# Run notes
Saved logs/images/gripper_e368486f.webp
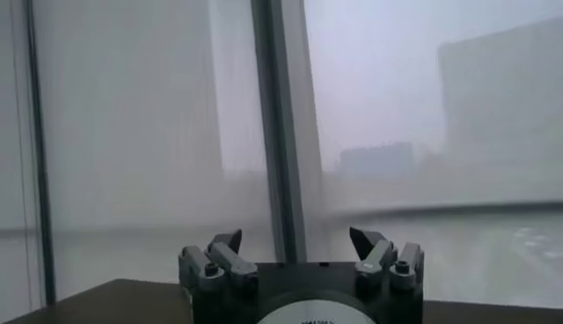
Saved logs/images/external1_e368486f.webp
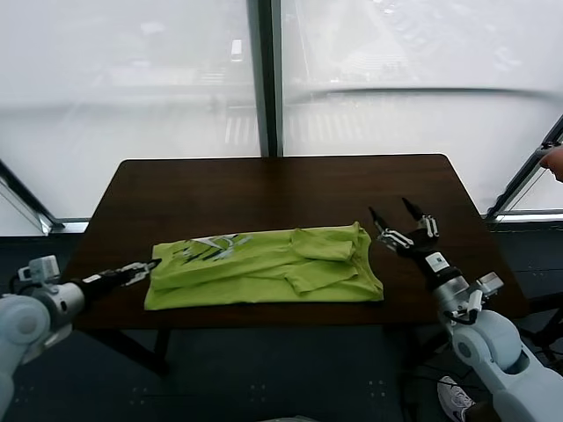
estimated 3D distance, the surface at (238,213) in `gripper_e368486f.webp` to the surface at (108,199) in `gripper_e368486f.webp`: 24 inches
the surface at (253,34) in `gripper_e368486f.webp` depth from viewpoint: 36 inches
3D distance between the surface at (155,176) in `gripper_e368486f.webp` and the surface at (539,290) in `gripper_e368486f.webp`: 46 inches
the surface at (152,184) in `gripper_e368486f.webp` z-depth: 43 inches
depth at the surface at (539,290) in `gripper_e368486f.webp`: 26 inches
